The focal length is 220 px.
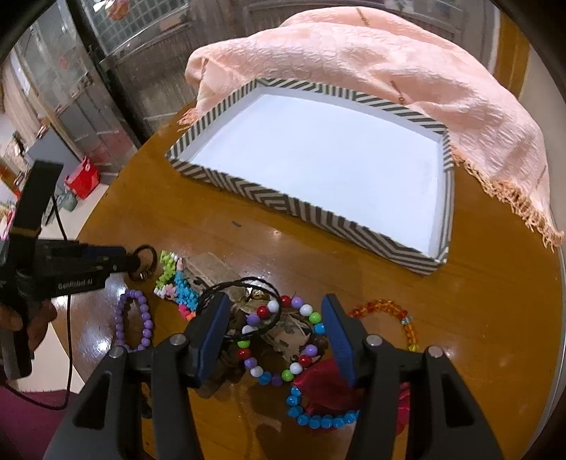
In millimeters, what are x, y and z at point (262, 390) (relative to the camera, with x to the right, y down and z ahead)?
(-9, 119, 144)

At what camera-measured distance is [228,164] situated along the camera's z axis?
25.9 cm

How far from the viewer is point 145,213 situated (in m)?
0.253

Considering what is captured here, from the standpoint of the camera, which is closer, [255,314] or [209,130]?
[255,314]

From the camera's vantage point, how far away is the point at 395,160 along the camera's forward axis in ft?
0.740

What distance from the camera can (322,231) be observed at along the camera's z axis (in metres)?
0.201

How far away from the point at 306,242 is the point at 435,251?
0.421 feet

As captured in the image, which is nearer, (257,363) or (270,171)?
(257,363)

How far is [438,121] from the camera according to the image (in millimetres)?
204

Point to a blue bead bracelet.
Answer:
(318, 421)

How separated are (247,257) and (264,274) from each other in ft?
0.080

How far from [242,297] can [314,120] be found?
262mm

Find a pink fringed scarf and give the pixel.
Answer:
(389, 60)

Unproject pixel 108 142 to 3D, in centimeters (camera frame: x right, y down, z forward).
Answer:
(-131.8, -78.9, 121.4)

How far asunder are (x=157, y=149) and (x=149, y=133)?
1.089 meters

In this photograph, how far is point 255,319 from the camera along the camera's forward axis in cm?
14.8

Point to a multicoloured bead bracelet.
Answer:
[306,359]

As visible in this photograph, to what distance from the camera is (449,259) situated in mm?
165

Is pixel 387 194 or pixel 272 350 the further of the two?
pixel 387 194

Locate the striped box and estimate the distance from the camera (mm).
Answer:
[283, 202], 193 mm

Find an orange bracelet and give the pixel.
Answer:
[386, 308]

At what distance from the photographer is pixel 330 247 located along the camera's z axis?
0.192 m
